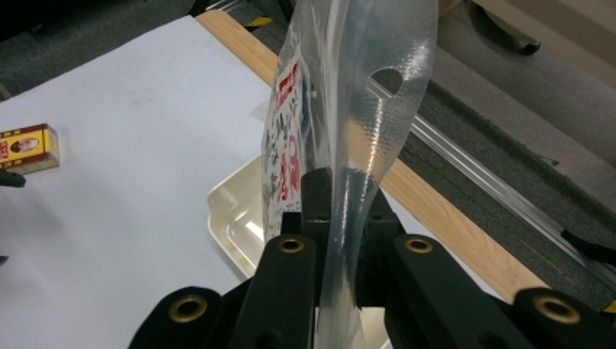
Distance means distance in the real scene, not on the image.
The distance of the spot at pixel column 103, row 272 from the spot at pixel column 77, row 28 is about 56 inches.
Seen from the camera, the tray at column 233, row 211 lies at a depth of 16 inches.
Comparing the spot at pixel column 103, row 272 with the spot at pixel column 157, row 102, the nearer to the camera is the spot at pixel column 103, row 272.
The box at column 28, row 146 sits 16 inches from the camera.
